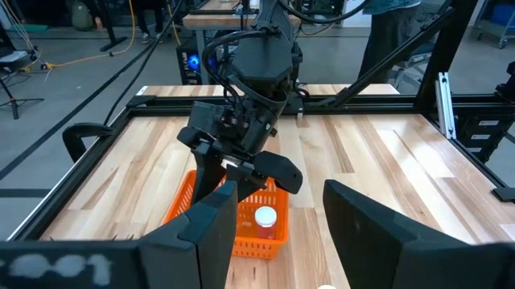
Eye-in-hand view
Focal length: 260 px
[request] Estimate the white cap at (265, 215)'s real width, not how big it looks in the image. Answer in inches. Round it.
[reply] 1
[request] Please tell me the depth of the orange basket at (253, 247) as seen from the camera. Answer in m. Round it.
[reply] 0.32
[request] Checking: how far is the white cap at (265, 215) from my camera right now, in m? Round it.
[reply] 0.32
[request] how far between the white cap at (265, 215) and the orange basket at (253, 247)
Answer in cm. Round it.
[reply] 4
